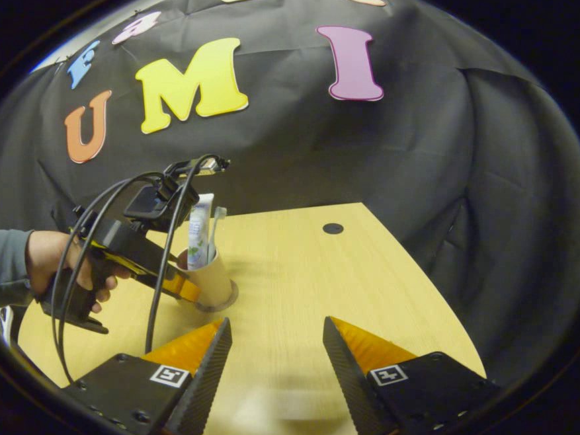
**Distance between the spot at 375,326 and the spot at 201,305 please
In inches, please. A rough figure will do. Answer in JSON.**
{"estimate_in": 12}

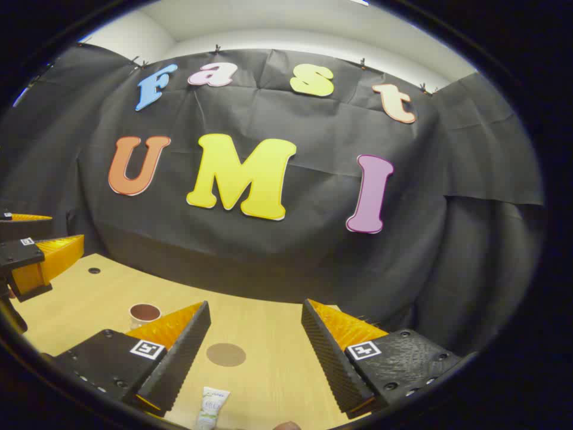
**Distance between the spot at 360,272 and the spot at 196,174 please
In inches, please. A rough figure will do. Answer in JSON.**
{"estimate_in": 26}

